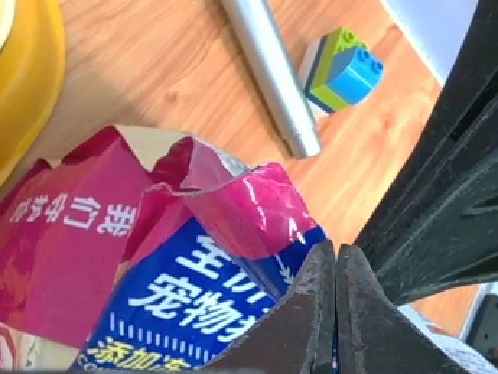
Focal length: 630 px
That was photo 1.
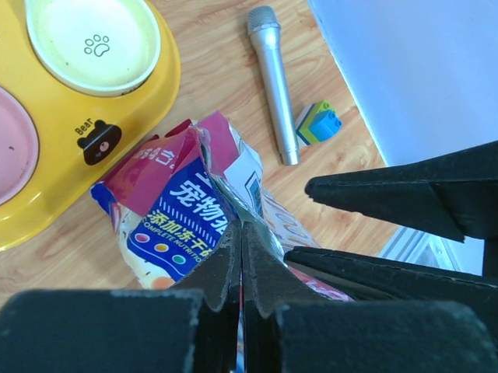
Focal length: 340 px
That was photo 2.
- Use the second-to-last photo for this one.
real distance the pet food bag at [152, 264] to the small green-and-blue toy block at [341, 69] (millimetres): 314
